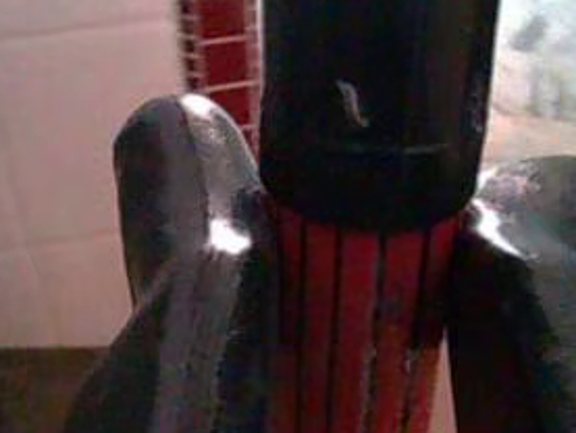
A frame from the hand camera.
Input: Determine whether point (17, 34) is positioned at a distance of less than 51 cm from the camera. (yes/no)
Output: no
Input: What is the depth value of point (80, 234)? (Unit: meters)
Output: 0.815 m
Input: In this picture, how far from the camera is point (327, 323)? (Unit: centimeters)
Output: 8.9 cm
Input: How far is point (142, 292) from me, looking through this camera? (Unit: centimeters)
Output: 7.8 cm
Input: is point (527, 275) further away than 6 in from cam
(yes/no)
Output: no
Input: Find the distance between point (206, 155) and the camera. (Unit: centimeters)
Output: 9.1 cm
